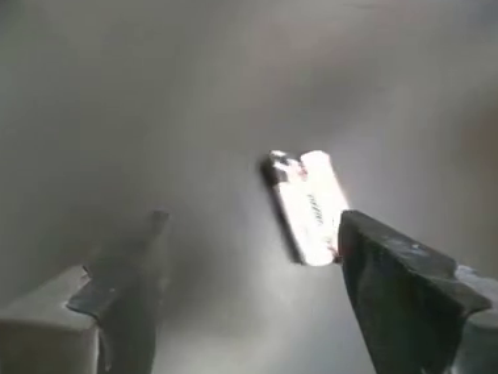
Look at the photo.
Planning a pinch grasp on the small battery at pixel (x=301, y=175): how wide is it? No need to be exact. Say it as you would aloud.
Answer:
Three centimetres.
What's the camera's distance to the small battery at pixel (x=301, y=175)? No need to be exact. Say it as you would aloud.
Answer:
Twenty centimetres.
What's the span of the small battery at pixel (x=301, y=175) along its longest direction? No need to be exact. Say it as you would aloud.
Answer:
Five centimetres.
